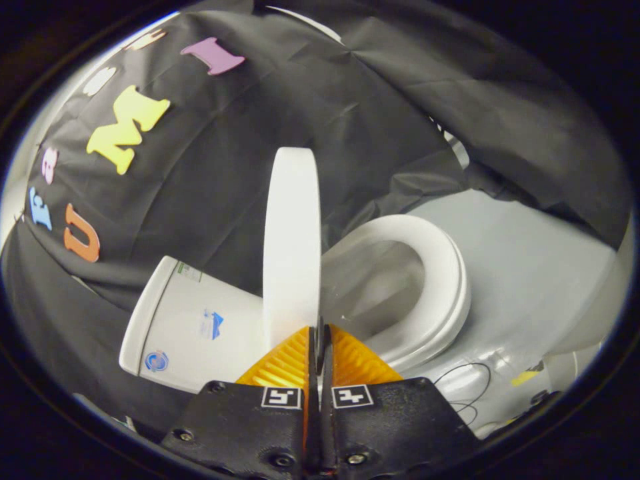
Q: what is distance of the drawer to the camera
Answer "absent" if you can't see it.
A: absent
Q: Estimate how far from the lens the tank is. Answer "absent" if you can't see it.
A: I'd estimate 364 millimetres.
Q: For the log: distance between the point at (x=182, y=205) and the point at (x=400, y=143)?
A: roughly 1061 millimetres
Q: Out of the point at (x=373, y=267) and the point at (x=324, y=164), which one is the farther away?
A: I think the point at (x=324, y=164).
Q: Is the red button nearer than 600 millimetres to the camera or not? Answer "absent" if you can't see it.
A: absent
